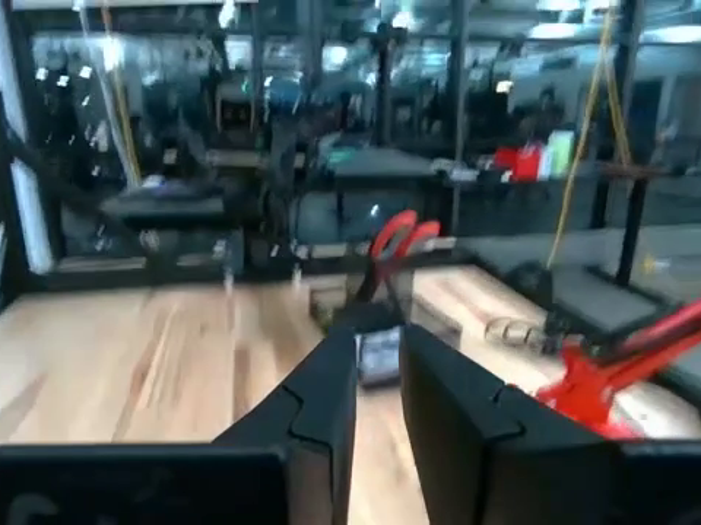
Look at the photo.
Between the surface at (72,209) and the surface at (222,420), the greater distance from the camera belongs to the surface at (72,209).
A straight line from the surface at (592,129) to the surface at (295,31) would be 250.9 centimeters long.
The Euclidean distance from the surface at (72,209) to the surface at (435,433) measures 80.7 centimeters.
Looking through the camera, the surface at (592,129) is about 389.7 centimeters away.
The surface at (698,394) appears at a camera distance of 43.0 centimeters.
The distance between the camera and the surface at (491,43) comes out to 357.2 centimeters.
